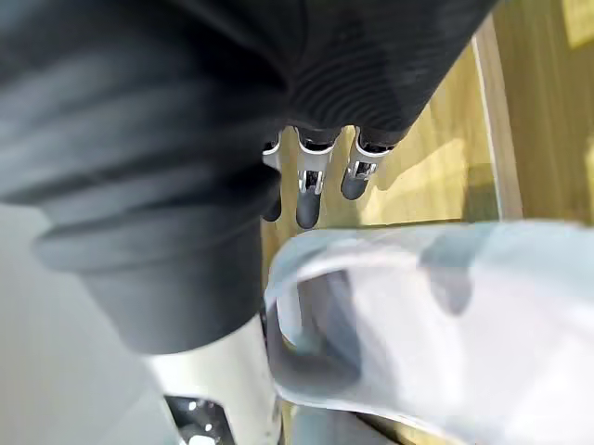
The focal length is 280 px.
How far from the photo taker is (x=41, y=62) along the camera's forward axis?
3.4cm

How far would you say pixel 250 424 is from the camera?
2.84 inches

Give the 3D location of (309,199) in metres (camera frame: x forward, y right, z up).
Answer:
(0.190, 0.013, 0.023)

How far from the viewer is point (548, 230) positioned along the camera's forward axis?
0.490ft

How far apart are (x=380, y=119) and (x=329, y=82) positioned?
0.03 meters

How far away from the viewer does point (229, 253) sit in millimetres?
56

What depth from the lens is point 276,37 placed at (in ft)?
0.16

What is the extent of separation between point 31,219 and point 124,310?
10.85 inches

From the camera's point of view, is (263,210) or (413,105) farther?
(413,105)

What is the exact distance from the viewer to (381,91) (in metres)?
0.07

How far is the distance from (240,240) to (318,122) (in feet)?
0.16

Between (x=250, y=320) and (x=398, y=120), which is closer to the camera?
(x=250, y=320)

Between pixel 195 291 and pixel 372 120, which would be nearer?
pixel 195 291

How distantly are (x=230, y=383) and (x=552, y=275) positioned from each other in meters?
0.16

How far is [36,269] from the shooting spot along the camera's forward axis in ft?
0.82

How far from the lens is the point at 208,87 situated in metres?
0.04

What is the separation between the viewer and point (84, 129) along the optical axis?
40mm

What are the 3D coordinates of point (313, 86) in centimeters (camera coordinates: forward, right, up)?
(6.8, 0.6, 3.5)

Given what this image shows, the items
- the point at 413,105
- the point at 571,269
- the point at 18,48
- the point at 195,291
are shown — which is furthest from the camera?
the point at 571,269

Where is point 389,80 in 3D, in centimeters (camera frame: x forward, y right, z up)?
(7.1, 2.5, 3.9)

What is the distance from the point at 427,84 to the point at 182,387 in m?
0.10

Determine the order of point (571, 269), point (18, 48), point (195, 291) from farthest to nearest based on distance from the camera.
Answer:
point (571, 269) → point (195, 291) → point (18, 48)

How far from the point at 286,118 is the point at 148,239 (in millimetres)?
42
